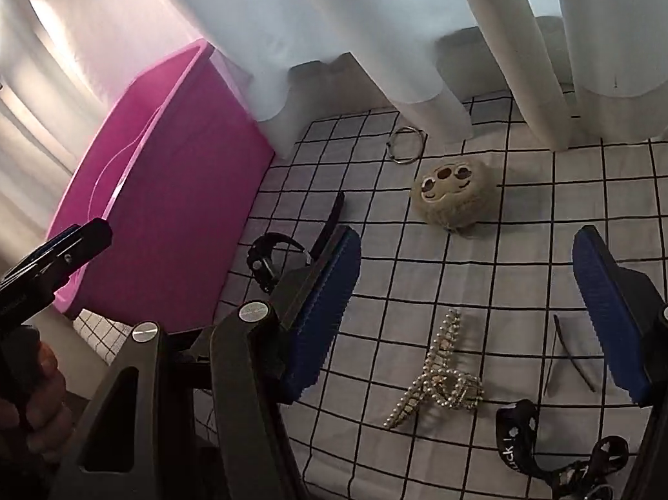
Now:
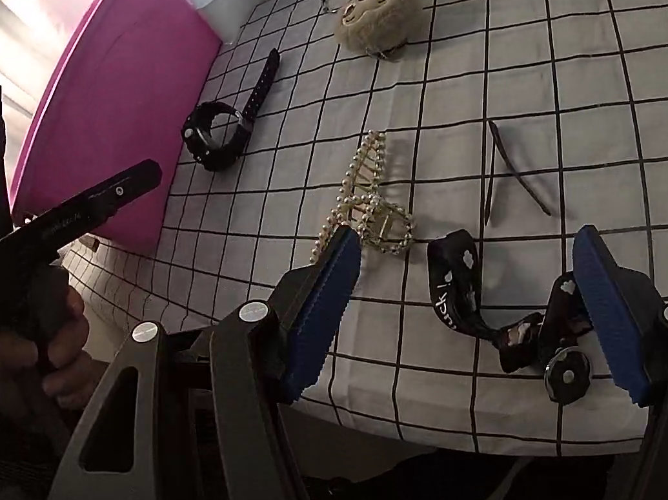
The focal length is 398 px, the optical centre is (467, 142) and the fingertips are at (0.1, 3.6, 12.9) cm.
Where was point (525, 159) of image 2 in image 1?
[578, 346]
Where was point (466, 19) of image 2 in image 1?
[533, 206]
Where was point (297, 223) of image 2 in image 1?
[371, 371]
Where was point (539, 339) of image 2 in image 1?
[581, 480]
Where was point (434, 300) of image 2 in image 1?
[500, 448]
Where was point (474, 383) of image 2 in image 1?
out of view
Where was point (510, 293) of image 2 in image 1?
[559, 445]
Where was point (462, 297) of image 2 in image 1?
[525, 450]
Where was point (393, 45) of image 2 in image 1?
[467, 224]
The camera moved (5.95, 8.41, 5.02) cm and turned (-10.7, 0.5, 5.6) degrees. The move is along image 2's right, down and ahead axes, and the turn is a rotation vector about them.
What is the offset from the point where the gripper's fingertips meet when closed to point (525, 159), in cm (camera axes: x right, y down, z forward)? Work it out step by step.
In image 1: (578, 346)
Lens distortion: too large to triangulate
Depth ≈ 23.9 cm
Right of the camera = (x - centre x) × depth / focal length = (525 - 467) × 23.9 / 398 = 3.5 cm
Down from the camera = (y - centre y) × depth / focal length = (159 - 142) × 23.9 / 398 = 1.0 cm
From the fingertips = (right, down, depth) - fingertips = (3.5, 1.0, 23.9) - (0.1, 3.6, 12.9) = (3.4, -2.6, 11.0) cm
Between the fingers? no
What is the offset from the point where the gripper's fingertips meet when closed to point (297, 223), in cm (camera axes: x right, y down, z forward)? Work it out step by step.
In image 1: (371, 371)
Lens distortion: significant, but it mostly cancels in the depth
Without the rotation = (371, 371) rotated by (10.7, -0.5, -5.6) degrees = (393, 289)
Parallax in x = 393 - 297 = 96 px
Pixels from centre = 393 - 467 = -74 px
Depth = (focal length × move right - pixels from centre × move ahead) / parallax = (398 × 5.95 - (-74) × 5.02) / 96 = (2368.1 - (-371.48)) / 96 = 2739.58 / 96 = 28.5 cm
Right of the camera ≈ -13.2 cm
Down from the camera ≈ 6.4 cm
From the fingertips = (right, down, depth) - fingertips = (-13.2, 6.4, 28.5) - (0.1, 3.6, 12.9) = (-13.3, 2.8, 15.6) cm
Between the fingers? no
